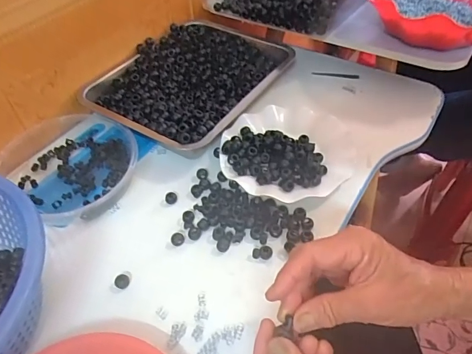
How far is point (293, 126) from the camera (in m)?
0.53
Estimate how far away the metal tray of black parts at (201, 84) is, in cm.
64.5
